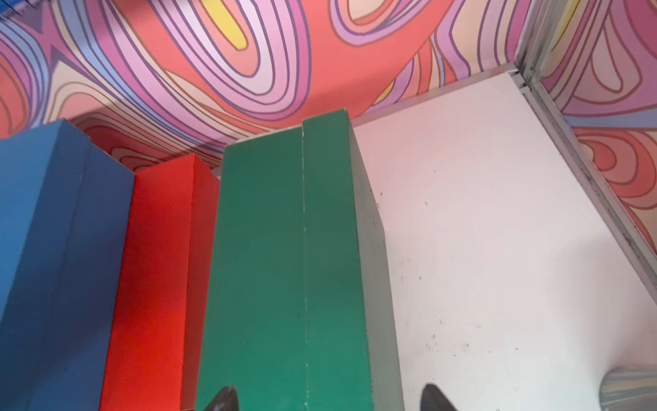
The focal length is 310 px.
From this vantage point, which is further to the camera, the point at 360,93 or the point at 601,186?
the point at 360,93

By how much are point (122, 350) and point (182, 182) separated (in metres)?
0.224

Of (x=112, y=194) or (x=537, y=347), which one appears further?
(x=112, y=194)

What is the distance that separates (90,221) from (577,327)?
0.629 m

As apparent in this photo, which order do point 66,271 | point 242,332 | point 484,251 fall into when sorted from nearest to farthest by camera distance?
point 242,332 → point 66,271 → point 484,251

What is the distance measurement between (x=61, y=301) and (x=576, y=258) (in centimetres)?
63.3

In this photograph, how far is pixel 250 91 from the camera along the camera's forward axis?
53.3 cm

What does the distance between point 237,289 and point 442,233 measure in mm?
330

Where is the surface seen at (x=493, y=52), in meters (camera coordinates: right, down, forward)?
(0.293, -0.251, 0.555)

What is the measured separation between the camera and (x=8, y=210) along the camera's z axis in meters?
0.348

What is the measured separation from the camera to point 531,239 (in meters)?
0.422

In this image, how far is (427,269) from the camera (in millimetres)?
438

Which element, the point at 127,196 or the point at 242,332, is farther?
the point at 127,196

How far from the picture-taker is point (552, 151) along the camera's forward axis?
0.474 metres

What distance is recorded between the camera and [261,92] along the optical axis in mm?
539

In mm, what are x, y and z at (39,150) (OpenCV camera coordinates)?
(-354, -61, 384)

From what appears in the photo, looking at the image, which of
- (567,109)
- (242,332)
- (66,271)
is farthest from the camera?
(567,109)

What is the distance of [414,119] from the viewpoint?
564 mm

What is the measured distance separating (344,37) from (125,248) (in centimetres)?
43.8

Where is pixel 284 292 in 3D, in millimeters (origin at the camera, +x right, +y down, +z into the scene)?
(-32, 59, 219)

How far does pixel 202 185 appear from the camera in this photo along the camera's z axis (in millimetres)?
484

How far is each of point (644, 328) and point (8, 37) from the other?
85.4cm

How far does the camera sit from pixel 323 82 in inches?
21.38
